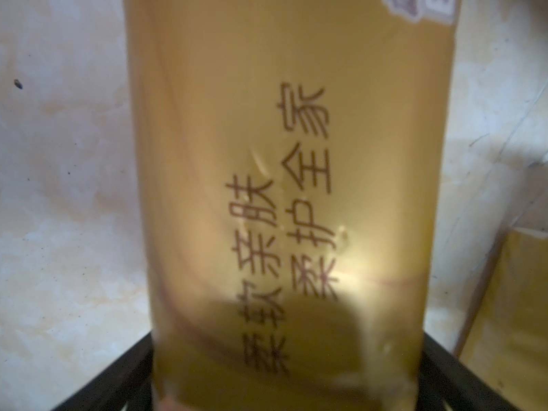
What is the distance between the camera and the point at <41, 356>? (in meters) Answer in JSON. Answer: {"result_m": 0.161}
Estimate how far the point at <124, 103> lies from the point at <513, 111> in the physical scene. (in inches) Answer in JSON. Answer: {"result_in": 7.9}
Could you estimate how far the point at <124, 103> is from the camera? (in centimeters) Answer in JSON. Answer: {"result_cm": 13.2}
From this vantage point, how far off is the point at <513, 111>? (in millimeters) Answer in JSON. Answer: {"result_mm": 106}
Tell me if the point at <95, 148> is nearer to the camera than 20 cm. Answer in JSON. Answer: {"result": true}
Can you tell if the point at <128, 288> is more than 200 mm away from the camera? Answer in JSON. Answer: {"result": false}
